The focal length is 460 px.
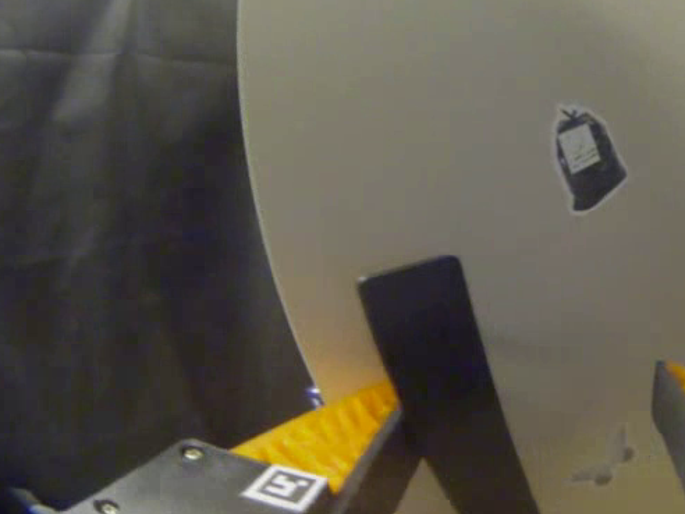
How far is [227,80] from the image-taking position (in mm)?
879

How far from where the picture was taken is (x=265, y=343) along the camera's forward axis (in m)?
0.934

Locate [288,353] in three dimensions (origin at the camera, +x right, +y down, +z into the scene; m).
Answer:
(-0.128, 0.229, 0.962)

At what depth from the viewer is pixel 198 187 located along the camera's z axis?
85.5 centimetres

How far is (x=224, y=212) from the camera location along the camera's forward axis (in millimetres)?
894

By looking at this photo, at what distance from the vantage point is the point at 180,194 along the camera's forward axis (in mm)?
830

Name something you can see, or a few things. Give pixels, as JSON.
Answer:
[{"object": "shoe cabinet door", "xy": [483, 92]}]

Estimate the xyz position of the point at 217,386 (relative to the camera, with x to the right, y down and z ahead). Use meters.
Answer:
(-0.279, 0.295, 0.880)

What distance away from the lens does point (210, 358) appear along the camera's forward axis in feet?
2.836

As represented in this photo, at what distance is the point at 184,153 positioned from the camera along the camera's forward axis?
32.62 inches

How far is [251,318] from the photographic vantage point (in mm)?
922
